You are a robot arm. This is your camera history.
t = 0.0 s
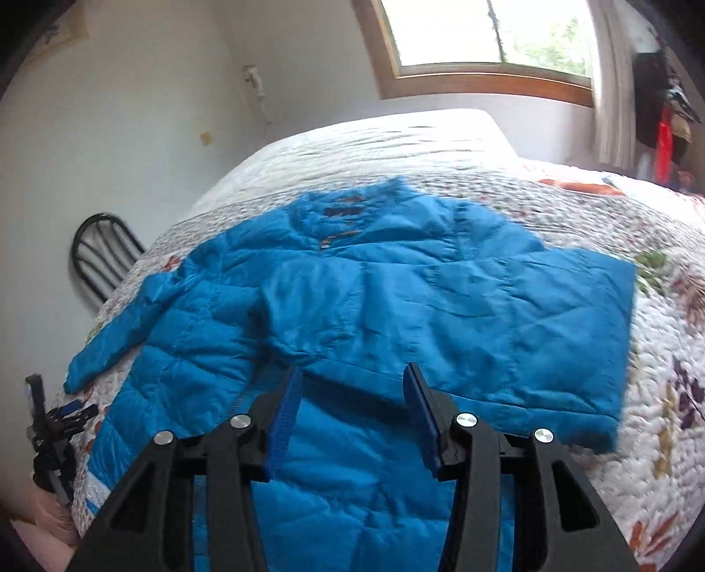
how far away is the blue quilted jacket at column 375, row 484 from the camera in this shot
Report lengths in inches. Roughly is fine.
6 in

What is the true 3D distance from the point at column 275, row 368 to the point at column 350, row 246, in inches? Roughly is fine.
7 in

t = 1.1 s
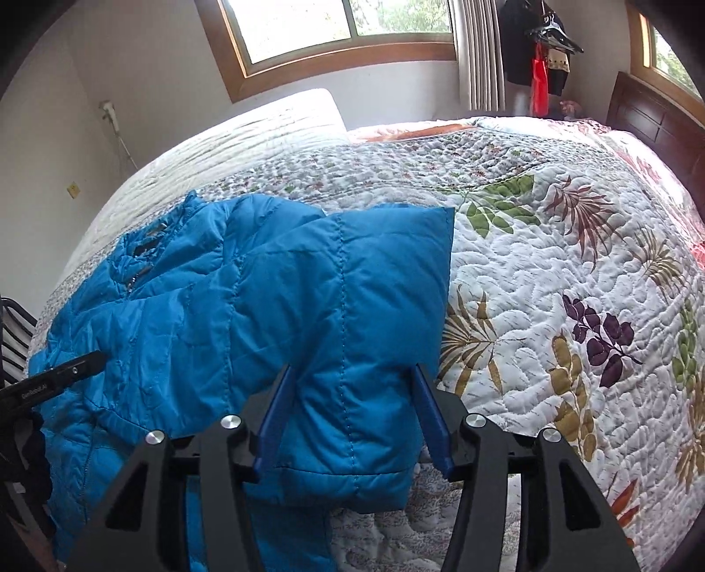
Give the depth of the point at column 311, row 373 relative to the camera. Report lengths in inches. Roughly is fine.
5 in

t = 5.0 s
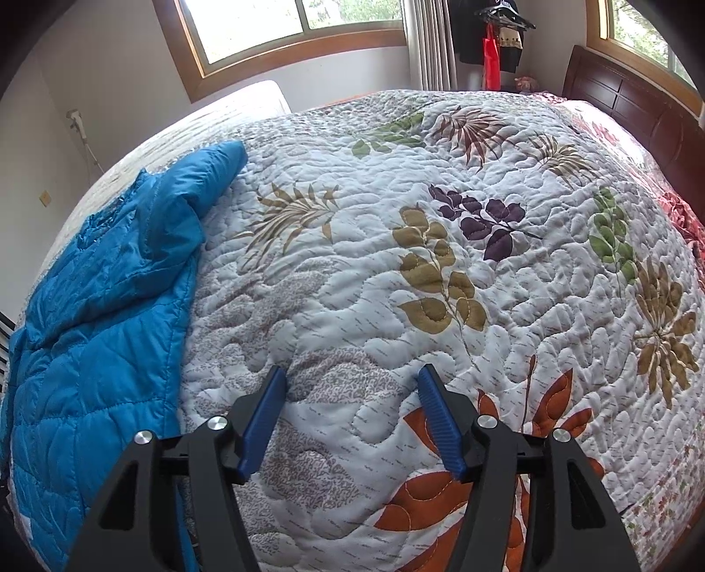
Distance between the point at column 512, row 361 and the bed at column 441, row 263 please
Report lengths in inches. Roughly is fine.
3 in

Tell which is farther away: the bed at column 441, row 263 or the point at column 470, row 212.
the point at column 470, row 212

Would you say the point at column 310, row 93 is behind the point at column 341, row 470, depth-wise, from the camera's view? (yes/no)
yes

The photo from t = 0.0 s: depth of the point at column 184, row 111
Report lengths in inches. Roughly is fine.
43 in

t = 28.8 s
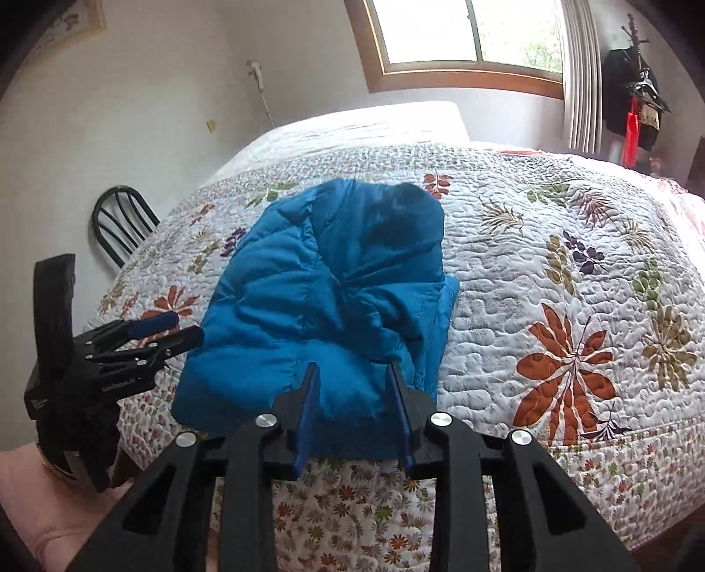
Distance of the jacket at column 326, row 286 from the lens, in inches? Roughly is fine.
8 in

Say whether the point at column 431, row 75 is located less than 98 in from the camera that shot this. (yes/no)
yes

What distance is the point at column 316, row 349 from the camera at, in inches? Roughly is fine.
7 in

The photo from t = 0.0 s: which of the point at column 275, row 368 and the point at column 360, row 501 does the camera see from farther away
the point at column 275, row 368

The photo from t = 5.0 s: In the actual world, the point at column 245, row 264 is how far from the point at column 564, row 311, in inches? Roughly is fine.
8 in

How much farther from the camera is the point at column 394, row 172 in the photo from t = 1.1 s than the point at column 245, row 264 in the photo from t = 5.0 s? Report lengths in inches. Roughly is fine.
5 in

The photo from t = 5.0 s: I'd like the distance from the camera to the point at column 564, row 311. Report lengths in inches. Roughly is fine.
5 in

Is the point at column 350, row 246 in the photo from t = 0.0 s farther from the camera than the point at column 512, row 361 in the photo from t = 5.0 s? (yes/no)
yes

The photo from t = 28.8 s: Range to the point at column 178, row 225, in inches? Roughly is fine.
26 in

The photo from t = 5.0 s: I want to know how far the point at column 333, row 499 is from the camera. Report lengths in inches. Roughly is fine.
3 in

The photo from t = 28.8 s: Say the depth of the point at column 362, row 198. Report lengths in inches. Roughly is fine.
9 in

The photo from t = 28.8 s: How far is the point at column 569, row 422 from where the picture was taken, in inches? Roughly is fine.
8 in

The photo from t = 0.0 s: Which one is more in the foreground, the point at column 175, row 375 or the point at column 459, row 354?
the point at column 459, row 354

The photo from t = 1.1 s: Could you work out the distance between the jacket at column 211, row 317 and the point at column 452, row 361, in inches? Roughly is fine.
5 in

